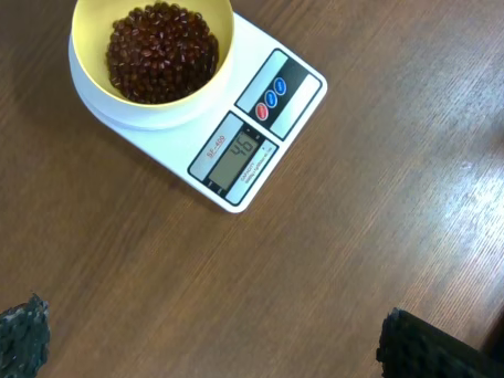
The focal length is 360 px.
fingertip plane to the bowl located at column 143, row 116 (mm): 210
gripper advance to level with the display located at column 243, row 147 (mm): 237
the bowl located at column 143, row 116 horizontal offset from tool tip (mm; count left as positive): 60
